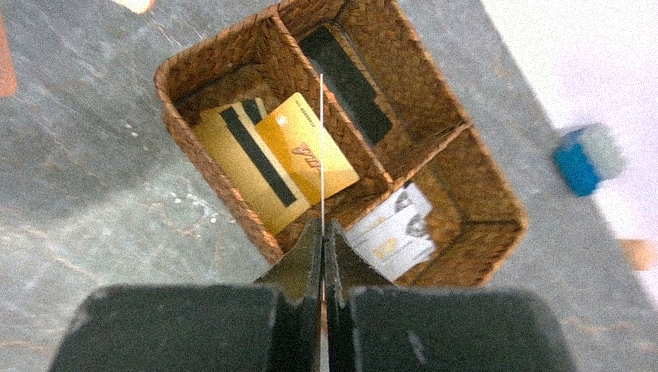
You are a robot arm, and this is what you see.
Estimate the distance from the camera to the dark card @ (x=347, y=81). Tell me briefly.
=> Approximately 32.3cm.
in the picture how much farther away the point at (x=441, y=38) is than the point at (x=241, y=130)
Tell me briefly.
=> Roughly 9.6cm farther from the camera.
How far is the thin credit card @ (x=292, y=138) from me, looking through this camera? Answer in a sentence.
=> It's about 27.7cm away.
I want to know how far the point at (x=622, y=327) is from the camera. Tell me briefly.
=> Around 43.8cm.
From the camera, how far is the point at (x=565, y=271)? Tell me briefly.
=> Roughly 41.1cm from the viewpoint.
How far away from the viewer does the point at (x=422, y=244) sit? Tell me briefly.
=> About 33.3cm from the camera.
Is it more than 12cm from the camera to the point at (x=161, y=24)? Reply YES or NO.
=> YES
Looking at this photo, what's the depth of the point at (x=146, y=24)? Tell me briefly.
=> 26.8cm.
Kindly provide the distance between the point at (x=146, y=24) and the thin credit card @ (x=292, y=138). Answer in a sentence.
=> I get 14.9cm.
